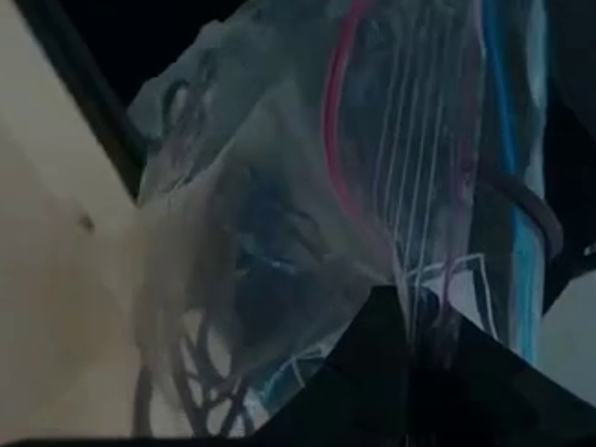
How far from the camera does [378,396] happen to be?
6.6 cm

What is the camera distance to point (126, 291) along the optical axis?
261mm

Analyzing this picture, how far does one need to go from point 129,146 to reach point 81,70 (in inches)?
1.59

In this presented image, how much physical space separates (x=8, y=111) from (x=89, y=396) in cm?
12.0

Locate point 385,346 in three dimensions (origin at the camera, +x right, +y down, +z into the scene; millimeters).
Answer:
(12, 16, 79)

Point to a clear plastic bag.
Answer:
[354, 148]

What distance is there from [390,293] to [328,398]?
1.53 inches

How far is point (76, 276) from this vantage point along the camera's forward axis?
0.251 m

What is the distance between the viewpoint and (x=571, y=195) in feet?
2.033

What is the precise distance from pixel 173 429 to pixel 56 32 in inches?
7.23

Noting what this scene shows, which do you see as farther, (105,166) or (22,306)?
(105,166)

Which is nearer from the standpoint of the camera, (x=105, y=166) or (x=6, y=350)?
(x=6, y=350)

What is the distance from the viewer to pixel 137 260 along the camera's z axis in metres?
0.261

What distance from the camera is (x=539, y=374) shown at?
0.228 feet

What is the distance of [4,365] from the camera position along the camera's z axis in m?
0.225

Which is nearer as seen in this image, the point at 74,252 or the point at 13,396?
the point at 13,396

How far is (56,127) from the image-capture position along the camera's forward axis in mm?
266

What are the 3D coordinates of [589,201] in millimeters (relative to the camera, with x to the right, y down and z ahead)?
(324, -24, 632)
